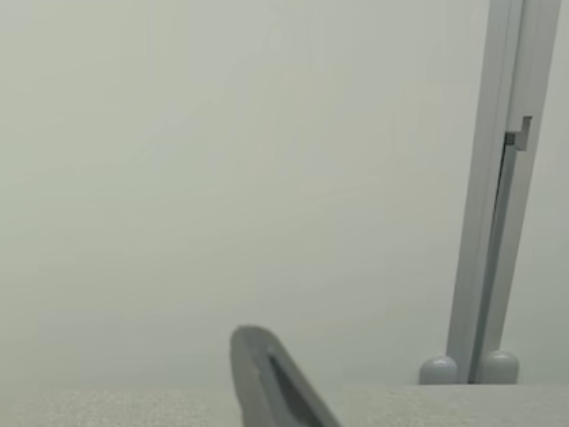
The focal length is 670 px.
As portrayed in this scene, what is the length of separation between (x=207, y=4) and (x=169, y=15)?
0.121 ft

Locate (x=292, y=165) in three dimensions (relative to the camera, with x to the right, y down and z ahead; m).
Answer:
(0.006, -0.048, 0.703)

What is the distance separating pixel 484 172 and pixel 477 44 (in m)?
0.12

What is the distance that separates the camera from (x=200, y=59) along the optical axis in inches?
26.21

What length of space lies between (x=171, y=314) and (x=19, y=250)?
0.18 meters

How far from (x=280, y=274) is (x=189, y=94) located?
0.696 feet

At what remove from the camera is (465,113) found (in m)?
0.71

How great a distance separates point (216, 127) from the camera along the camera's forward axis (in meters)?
0.68

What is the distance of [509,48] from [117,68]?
1.219ft

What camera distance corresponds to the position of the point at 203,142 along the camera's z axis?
686 mm

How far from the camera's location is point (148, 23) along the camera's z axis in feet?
2.14

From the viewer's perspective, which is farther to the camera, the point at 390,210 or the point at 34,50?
the point at 390,210

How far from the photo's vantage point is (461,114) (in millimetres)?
711

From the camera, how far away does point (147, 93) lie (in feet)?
2.19

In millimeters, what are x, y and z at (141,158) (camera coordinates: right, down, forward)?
(-145, -58, 683)

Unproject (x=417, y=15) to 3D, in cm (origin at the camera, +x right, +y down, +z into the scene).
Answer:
(11.7, -18.0, 68.2)

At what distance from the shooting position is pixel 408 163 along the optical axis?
0.72 m

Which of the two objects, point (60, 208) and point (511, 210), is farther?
point (511, 210)

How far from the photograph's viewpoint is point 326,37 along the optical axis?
67.6 centimetres

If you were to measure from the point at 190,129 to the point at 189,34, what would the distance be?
9.0 cm
